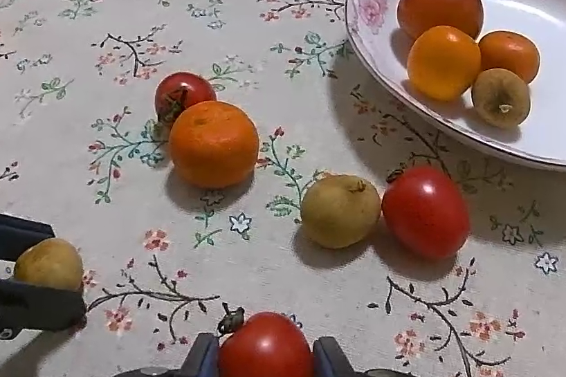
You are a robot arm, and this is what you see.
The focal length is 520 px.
A grasp on the pale round fruit @ x=341, y=208 requires a jaw opening of about 28 millimetres.
The real width of the glossy red tomato @ x=425, y=214 is roughly 34 millimetres.
The glossy red tomato @ x=425, y=214 and the pale round fruit @ x=341, y=208 are 29 millimetres apart.
